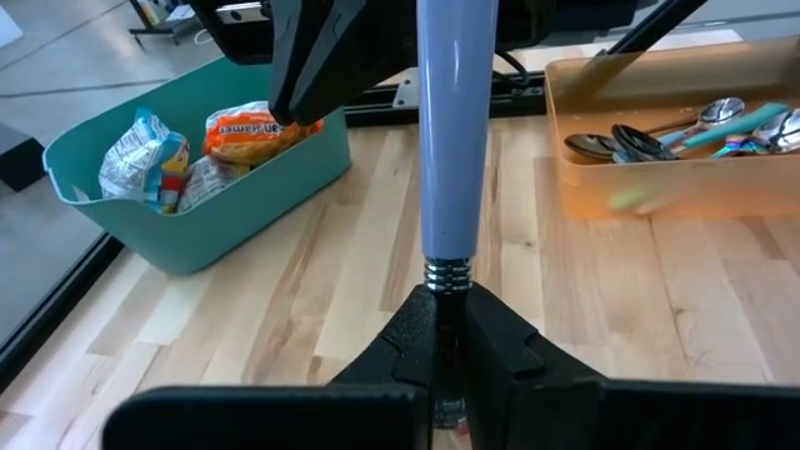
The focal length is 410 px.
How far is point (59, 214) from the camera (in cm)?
216.7
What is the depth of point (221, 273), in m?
0.399
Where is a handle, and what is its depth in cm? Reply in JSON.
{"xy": [456, 114], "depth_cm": 8.5}
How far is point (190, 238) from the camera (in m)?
0.368
